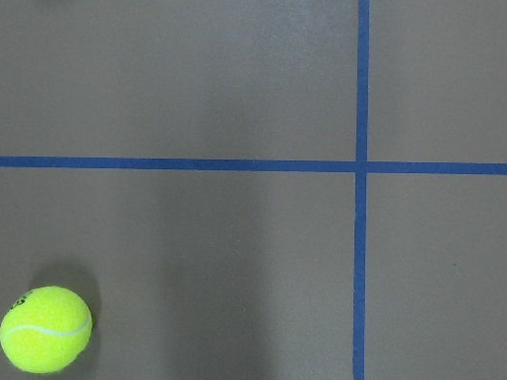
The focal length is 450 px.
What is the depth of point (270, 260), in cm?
40.6
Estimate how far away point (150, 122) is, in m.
0.419
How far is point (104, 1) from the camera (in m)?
0.428
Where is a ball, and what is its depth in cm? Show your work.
Pixel: (45, 331)
Opposite edges: (16, 300), (74, 358)
Span in the image = sqrt((74 - 16)**2 + (358 - 300)**2) = 82 px
Physical span ~ 6.6 cm
Depth = focal length * physical span / span in the image = 450 * 6.6 / 82 = 36.2 cm
